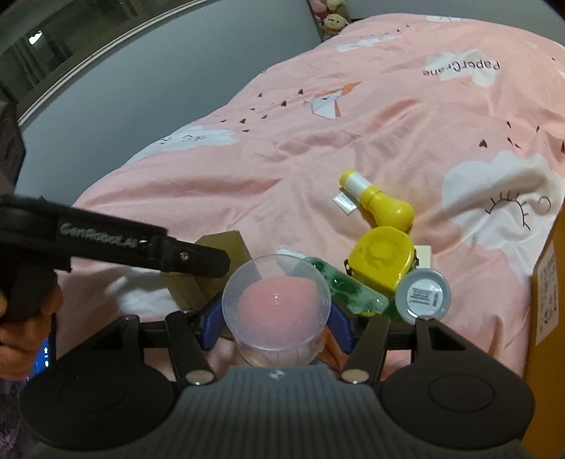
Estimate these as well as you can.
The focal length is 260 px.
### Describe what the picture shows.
A black gripper is in front of a pink patterned bedspread with several small containers and bottles on it, while a hand is visible at the left edge.

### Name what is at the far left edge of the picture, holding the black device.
A person's hand

### Compare the depth of the spot at pixel (201, 41) and the green bottle at (348, 293). Which is farther? Reply in plain English.
Between the spot at pixel (201, 41) and the green bottle at (348, 293), the object deeper in the scene is the spot at pixel (201, 41).

### In this image, which is closer: the yellow bottle at (378, 204) or the yellow round container at (382, 257)? Reply in plain English.
Measured from the camera, the closer of the yellow bottle at (378, 204) and the yellow round container at (382, 257) is the yellow round container.

### Which one is more distant from the lens: the point at (422, 294) or the spot at pixel (376, 202)? Reply in plain English.
Checking the point at (422, 294) against the spot at pixel (376, 202), the farther from the camera turns out to be the spot at pixel (376, 202).

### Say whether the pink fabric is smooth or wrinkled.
The pink fabric is wrinkled.

### In the actual world, the yellow bottle at (378, 204) is how far from the yellow round container at (382, 257)? Reply in plain English.
The straight-line distance between the yellow bottle at (378, 204) and the yellow round container at (382, 257) is 2.3in.

